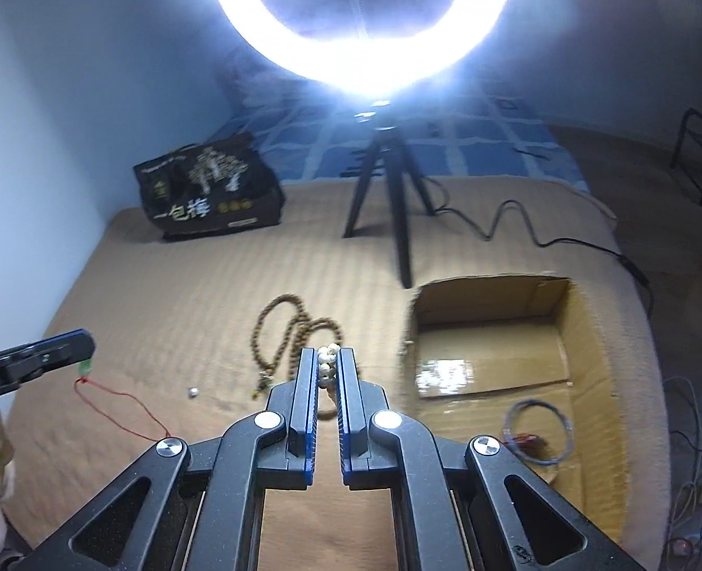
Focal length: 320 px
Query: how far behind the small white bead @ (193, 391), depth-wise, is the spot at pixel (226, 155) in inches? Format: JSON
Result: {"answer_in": 3.7}
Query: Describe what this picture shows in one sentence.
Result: A two-jawed gripper reaches over a tan cloth-covered surface with a string of brown beads, an open cardboard box, a black bag and a lit ring light on a stand, while another gripper at the left holds a red string.
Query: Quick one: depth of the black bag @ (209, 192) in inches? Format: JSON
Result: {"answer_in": 17.4}
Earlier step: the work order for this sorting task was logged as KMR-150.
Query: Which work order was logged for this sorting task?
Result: KMR-150
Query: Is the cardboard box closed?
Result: No, the cardboard box is open.
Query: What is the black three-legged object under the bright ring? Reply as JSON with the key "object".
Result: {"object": "tripod"}
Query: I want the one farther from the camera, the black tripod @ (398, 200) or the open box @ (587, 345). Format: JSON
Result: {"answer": "black tripod"}
